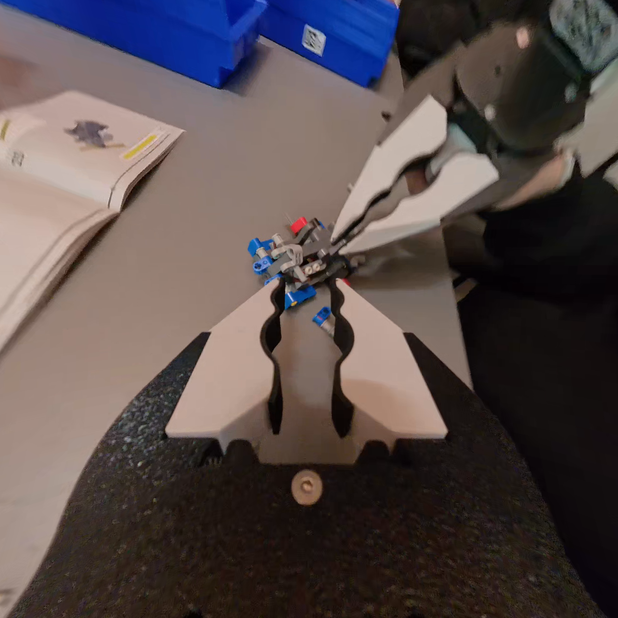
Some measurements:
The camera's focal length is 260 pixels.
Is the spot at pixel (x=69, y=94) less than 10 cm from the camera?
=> no
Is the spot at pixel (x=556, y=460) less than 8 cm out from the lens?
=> no
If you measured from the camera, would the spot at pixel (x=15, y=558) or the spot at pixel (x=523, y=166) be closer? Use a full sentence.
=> The nearer to the camera, of the spot at pixel (x=15, y=558) and the spot at pixel (x=523, y=166), is the spot at pixel (x=15, y=558).
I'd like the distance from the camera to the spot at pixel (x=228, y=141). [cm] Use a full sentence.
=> In this image, the depth of the spot at pixel (x=228, y=141) is roughly 28.6 cm.
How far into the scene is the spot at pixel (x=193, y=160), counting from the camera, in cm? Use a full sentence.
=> Along the camera's viewing axis, the spot at pixel (x=193, y=160) is 25.5 cm out.
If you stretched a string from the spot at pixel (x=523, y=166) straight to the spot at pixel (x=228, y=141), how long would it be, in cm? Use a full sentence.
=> Taking depth into account, the spot at pixel (x=523, y=166) and the spot at pixel (x=228, y=141) are 27.2 cm apart.
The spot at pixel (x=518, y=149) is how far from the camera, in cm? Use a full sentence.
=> The z-distance from the camera to the spot at pixel (x=518, y=149) is 14.9 cm.
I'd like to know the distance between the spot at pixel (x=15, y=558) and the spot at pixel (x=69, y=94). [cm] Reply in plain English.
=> Straight-line distance, the spot at pixel (x=15, y=558) to the spot at pixel (x=69, y=94): 35.5 cm.
